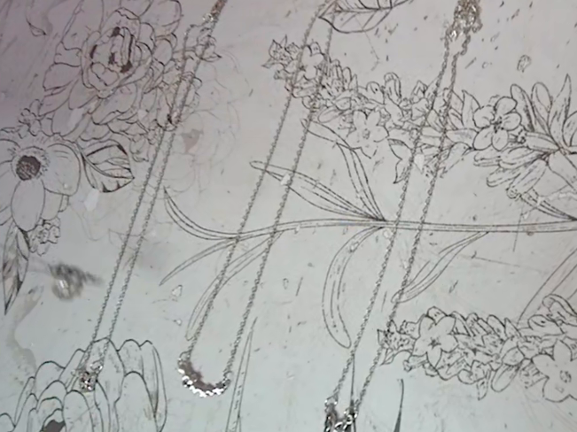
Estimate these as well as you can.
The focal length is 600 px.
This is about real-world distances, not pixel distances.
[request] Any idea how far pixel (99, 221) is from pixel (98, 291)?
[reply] 37 mm.
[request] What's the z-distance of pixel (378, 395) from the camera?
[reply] 235 mm.
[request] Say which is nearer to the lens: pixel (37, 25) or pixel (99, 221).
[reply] Pixel (99, 221).
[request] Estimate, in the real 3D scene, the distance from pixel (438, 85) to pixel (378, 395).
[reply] 125 mm.
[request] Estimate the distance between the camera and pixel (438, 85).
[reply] 254 mm.
